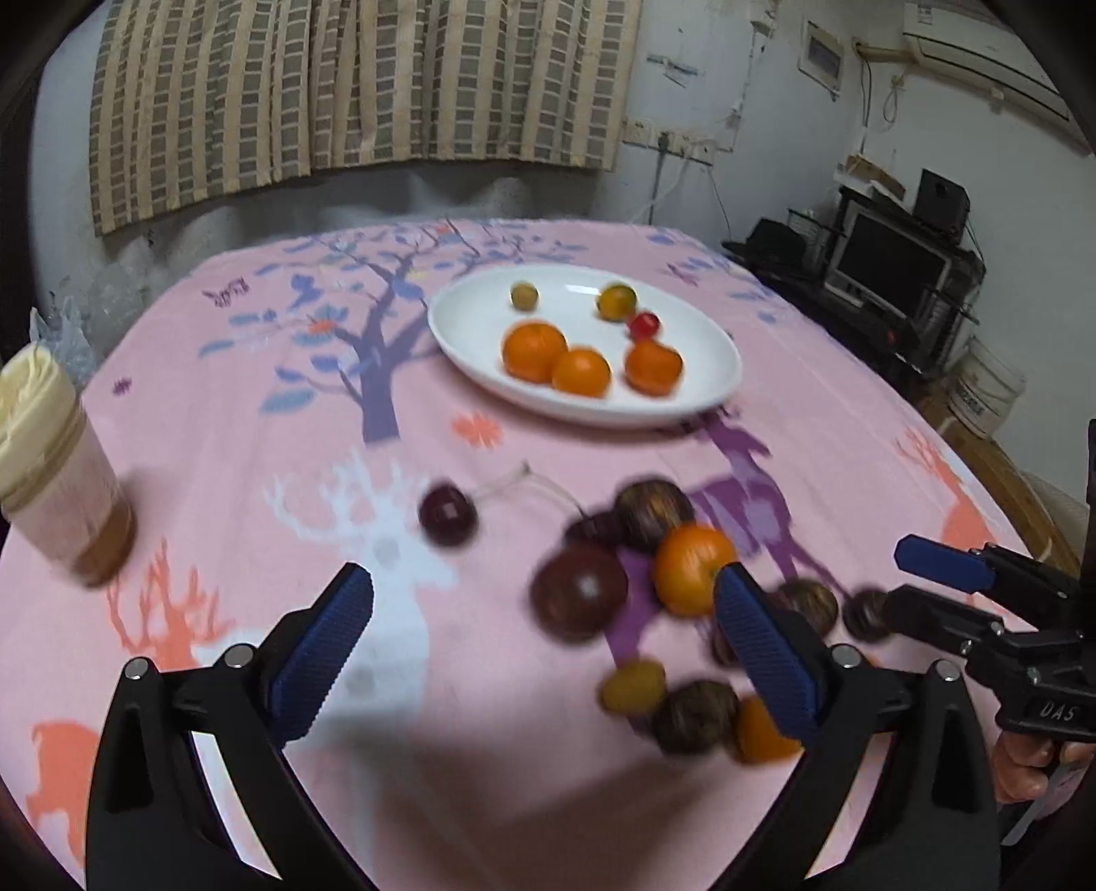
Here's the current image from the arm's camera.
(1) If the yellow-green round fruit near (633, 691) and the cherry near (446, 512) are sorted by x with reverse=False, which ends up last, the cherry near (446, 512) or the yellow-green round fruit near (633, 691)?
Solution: The yellow-green round fruit.
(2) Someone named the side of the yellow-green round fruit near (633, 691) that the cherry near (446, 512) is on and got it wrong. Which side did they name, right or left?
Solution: Right.
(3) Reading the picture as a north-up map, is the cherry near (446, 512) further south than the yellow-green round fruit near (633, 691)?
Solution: No.
